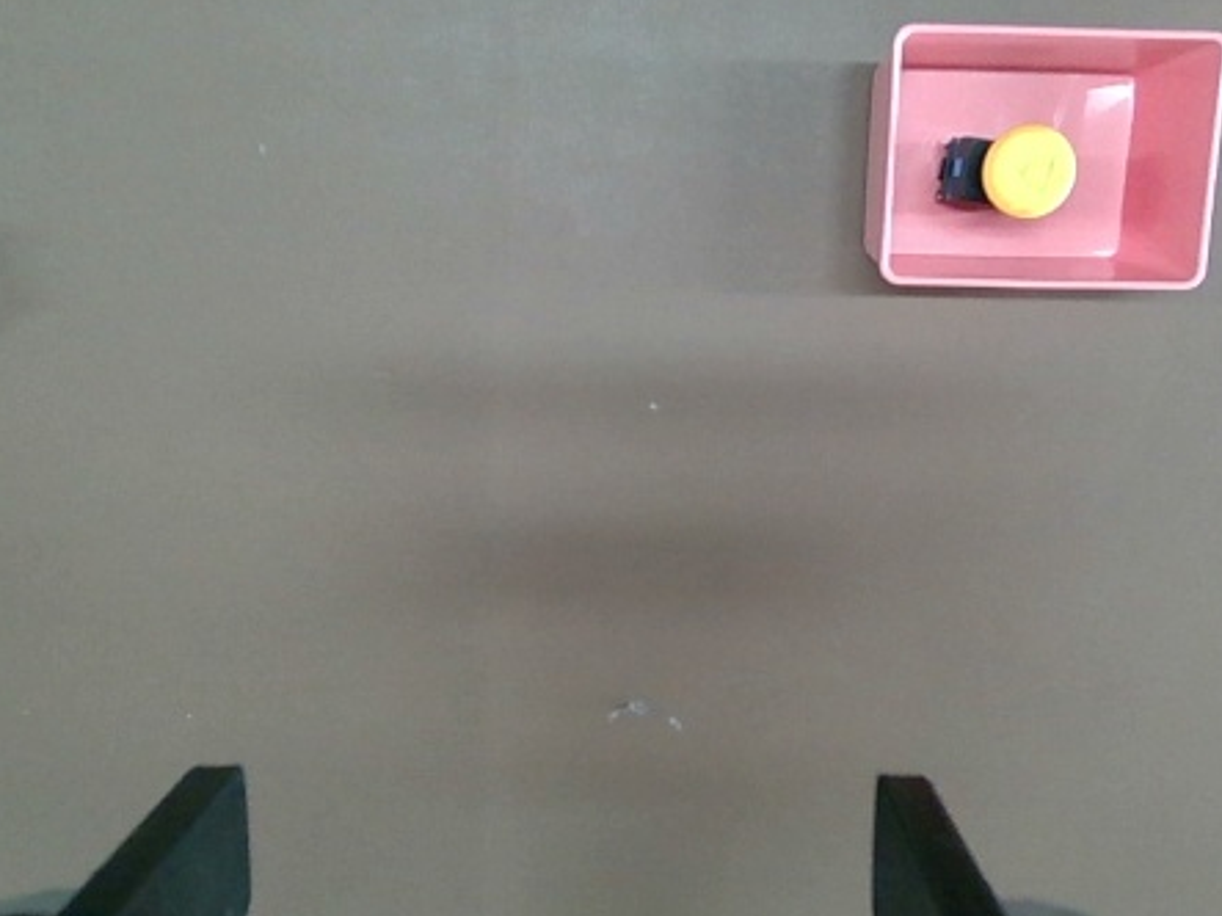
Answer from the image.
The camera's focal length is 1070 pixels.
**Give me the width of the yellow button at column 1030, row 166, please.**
About 1.5 inches across.

